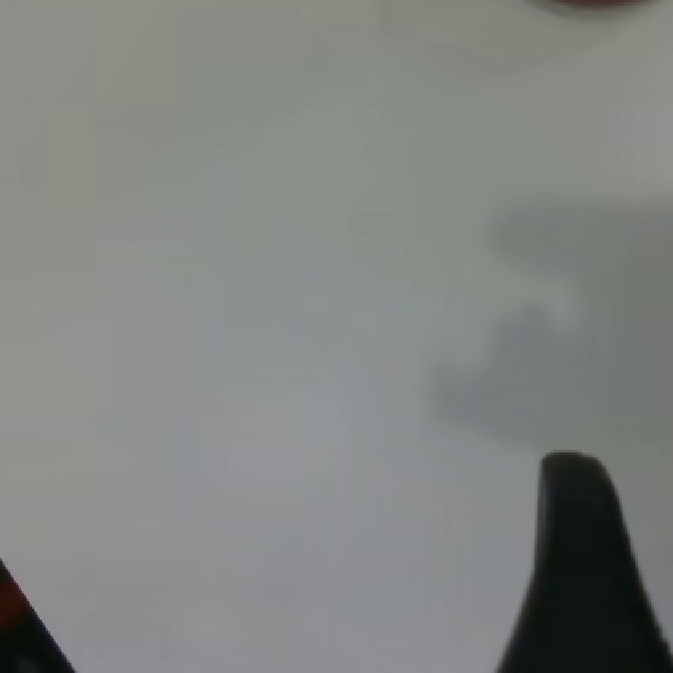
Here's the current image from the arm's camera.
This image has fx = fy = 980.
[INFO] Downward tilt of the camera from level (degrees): 69°
